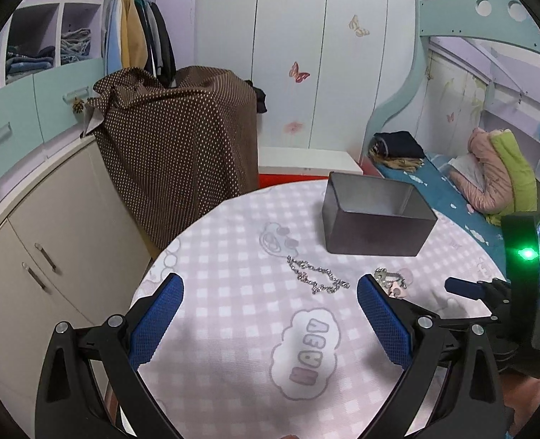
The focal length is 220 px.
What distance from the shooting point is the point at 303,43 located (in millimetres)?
936

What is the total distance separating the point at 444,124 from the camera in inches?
45.04

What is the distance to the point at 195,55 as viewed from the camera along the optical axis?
3.118 ft

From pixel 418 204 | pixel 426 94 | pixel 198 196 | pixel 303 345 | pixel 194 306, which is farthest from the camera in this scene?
pixel 426 94

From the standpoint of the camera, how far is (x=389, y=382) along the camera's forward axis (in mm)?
137

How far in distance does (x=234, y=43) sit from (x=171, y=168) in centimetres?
89.2

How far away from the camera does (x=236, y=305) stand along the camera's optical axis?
208mm

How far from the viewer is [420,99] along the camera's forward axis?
41.90 inches

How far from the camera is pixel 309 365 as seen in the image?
0.527 ft

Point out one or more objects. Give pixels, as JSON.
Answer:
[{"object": "silver chain", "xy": [316, 277]}, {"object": "bracelet", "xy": [391, 280]}]

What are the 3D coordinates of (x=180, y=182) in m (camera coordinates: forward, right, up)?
(0.658, -0.289, 0.119)

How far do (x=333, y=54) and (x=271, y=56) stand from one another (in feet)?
1.204

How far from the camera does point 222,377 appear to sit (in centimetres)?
14.8

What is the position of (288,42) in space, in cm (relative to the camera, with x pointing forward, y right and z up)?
(93.6, 10.2, 99.5)

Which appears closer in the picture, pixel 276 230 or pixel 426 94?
pixel 276 230

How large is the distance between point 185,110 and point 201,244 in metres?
0.442

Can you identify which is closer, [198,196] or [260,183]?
[198,196]

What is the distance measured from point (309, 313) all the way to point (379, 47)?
1.474 meters
